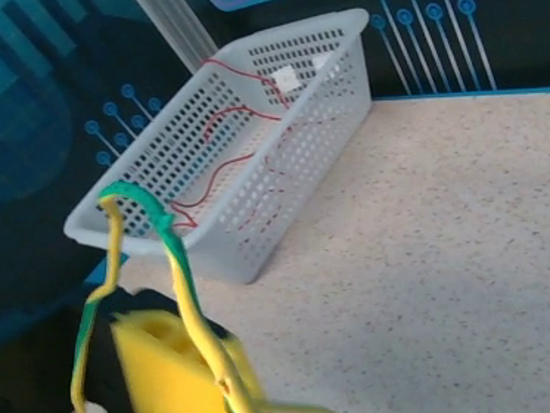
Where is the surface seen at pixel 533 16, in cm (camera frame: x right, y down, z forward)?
(23.1, -16.9, 52.4)

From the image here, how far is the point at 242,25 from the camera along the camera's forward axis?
2.619ft

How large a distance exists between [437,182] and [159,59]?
0.484m

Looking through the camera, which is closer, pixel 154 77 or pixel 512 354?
pixel 512 354

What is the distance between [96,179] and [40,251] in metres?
0.123

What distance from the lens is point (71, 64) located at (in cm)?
77.7

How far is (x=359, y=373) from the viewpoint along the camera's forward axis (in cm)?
42.2

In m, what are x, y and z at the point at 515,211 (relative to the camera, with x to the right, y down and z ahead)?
(0.191, 0.004, 0.453)

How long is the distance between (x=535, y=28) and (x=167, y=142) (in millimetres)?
442

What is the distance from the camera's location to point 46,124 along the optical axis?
761mm

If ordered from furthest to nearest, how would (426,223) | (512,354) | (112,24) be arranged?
1. (112,24)
2. (426,223)
3. (512,354)

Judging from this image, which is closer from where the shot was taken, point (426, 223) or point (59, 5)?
point (426, 223)

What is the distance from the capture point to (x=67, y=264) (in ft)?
2.594

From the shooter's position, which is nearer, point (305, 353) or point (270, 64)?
point (305, 353)

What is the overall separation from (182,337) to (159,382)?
1.7cm

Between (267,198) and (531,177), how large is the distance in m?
0.238

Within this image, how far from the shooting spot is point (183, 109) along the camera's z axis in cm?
76.5

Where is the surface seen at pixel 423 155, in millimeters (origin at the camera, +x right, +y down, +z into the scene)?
(147, -49, 571)

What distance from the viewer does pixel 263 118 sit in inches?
32.25

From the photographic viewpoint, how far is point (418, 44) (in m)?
0.629

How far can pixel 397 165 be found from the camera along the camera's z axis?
583 mm

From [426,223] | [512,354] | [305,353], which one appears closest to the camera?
[512,354]

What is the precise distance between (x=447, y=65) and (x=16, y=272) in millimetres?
581
